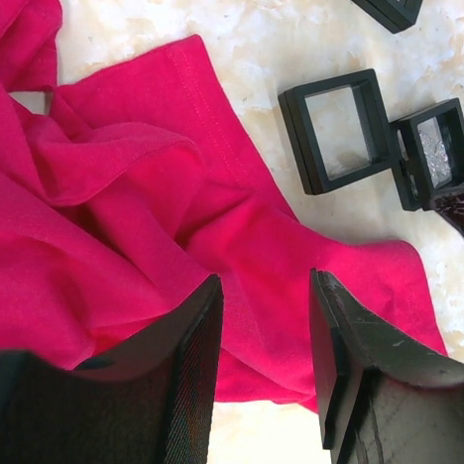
Prompt: how far ahead of the gripper tips is the garment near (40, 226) along its axis
Report lengths in cm. Round it.
Response: 2 centimeters

Prompt: Please check if the fingers are aligned to the garment within 4 centimeters.
Response: Nope

